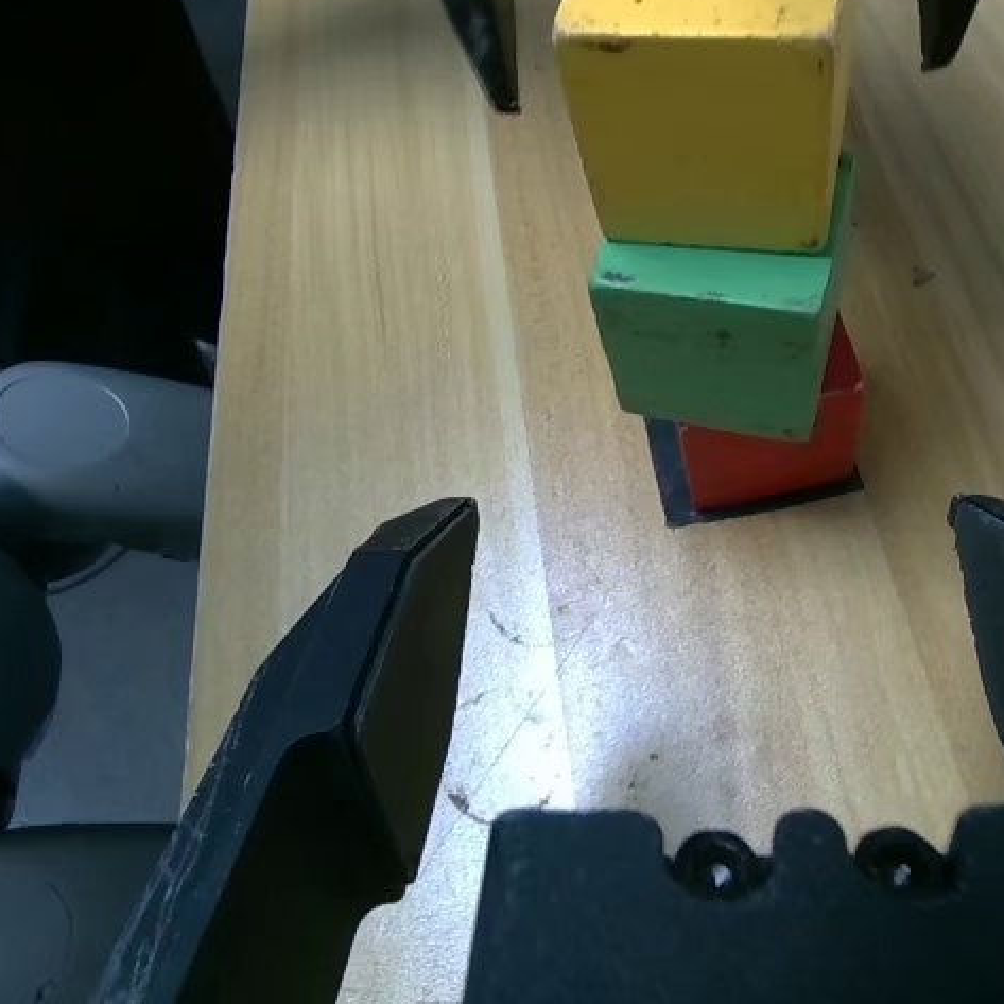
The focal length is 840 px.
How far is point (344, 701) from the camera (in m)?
0.081
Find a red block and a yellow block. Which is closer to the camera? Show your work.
Red block: at (731, 468), depth ≈ 19.3 cm
Yellow block: at (707, 90), depth ≈ 11.9 cm
Compare the depths: 11.9 < 19.3
Closer: yellow block
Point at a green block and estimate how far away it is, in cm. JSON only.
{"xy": [716, 336], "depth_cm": 14.9}
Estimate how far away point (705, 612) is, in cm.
19.5
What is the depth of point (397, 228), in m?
0.272
